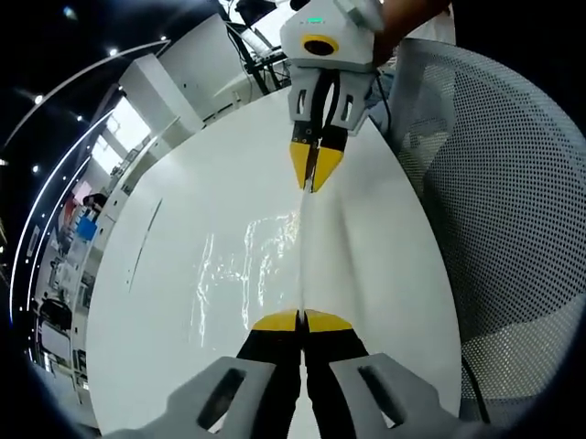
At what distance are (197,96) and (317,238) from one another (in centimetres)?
476.9

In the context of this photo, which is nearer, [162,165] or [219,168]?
[219,168]

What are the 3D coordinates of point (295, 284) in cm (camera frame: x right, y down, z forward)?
(-0.3, 6.6, 19.3)

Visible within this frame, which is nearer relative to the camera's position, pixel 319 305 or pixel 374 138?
pixel 319 305

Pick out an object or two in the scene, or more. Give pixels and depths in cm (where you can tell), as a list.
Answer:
- white table [385, 274]: 16.5 cm
- clear bag [275, 256]
- mesh chair [513, 183]

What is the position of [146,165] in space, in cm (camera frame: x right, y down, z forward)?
(-228.6, -82.2, 216.0)

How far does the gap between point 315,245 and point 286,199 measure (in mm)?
87

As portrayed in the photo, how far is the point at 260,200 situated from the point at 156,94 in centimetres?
387.1

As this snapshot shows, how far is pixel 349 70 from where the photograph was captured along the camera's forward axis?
5.31 inches

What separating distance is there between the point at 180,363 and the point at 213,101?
470.9 cm

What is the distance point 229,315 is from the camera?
198 millimetres

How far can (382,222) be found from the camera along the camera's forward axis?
0.195m

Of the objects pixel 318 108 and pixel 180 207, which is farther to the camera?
pixel 180 207

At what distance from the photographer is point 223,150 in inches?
18.48

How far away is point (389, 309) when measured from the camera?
0.145 metres

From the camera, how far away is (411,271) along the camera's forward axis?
156 millimetres

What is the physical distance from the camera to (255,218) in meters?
0.270

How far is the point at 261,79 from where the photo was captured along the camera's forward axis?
71.8 cm
